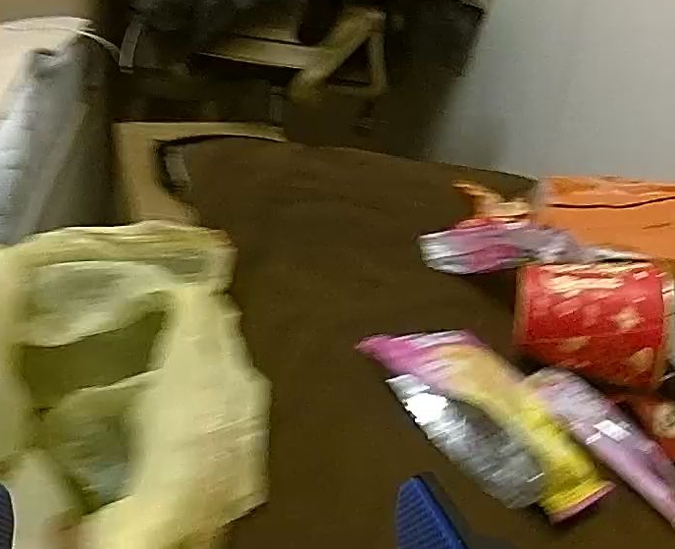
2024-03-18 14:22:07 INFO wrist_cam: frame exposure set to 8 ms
Find the depth of point column 501, row 317. A rough figure will do.
16 in

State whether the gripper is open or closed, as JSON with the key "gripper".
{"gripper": "open"}

Check whether the yellow bag located at column 71, row 454 lies at a greater depth than point column 501, row 457.
yep

I need to know: is point column 158, row 218 over 15 in from the camera?
yep

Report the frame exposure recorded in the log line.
The frame exposure was set to 8 ms.

For the log: distance between the yellow bag located at column 71, row 454 and point column 501, row 317? A rough figure will do.
12 in

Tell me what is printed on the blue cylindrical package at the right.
That cylindrical package is red, not blue.

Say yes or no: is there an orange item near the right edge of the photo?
Yes, there is.

